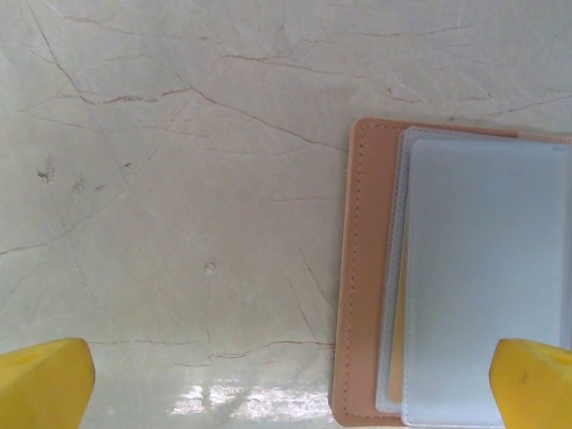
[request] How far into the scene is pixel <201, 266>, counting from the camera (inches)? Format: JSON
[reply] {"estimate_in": 5.3}
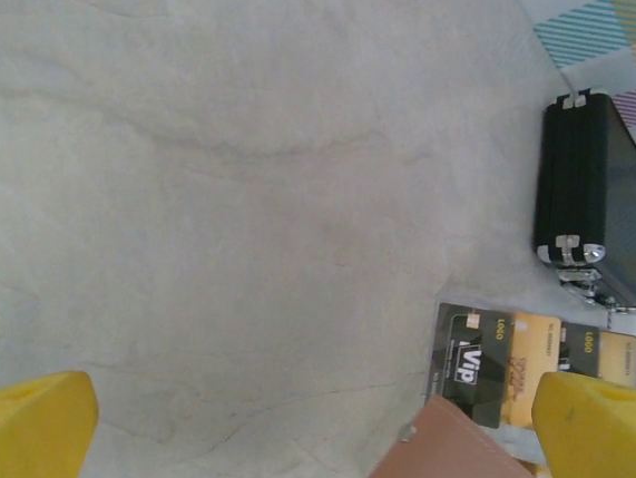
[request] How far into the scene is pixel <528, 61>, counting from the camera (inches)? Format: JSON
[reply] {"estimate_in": 20.0}
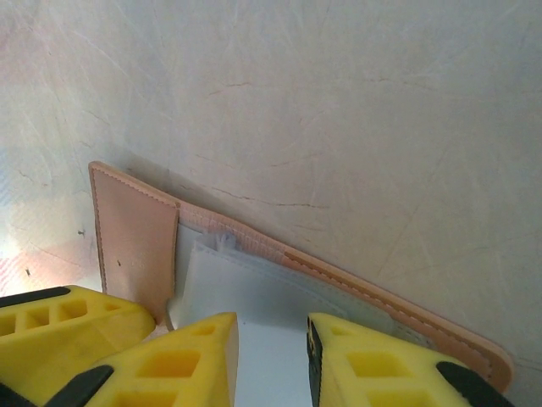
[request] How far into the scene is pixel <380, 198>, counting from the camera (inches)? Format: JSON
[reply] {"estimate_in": 3.2}
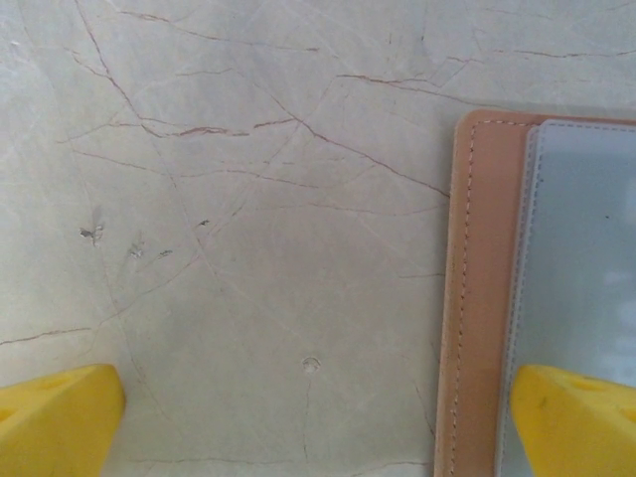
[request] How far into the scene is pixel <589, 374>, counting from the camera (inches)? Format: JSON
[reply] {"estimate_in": 3.8}
